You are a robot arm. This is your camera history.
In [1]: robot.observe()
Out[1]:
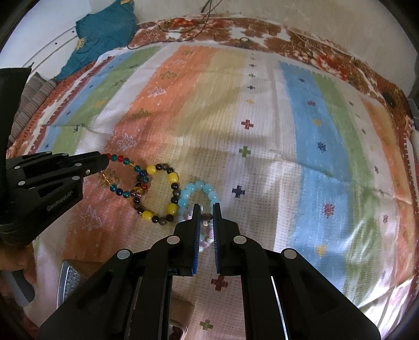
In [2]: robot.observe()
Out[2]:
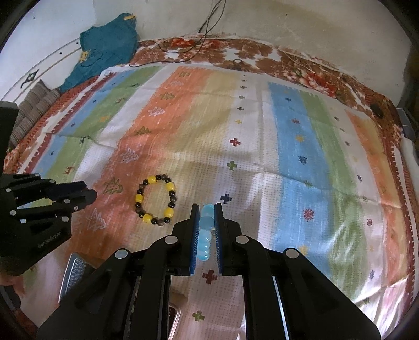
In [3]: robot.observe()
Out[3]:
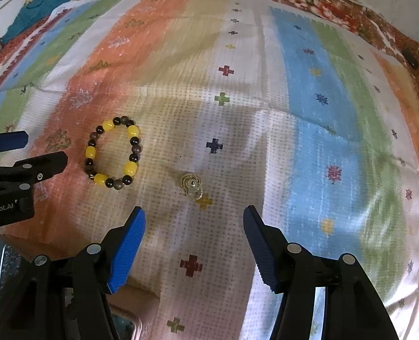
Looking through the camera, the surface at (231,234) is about 16 centimetres away.
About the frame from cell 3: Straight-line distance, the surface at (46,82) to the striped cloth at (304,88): 40 centimetres.
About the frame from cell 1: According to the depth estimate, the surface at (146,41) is 47 centimetres from the camera.
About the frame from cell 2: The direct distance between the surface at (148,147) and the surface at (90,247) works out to 21 centimetres.
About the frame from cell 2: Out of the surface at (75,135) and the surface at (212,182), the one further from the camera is the surface at (75,135).
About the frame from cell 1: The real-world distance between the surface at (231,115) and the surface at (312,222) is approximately 20 centimetres.
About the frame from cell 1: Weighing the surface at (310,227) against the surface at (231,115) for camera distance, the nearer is the surface at (310,227).
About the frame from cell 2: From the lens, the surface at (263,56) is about 55 centimetres away.
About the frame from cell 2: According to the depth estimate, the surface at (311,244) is 19 centimetres from the camera.
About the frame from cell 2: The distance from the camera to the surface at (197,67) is 49 centimetres.
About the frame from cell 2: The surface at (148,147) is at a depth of 29 centimetres.
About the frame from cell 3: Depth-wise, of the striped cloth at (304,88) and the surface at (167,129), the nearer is the surface at (167,129).
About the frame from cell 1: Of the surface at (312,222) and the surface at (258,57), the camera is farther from the surface at (258,57).
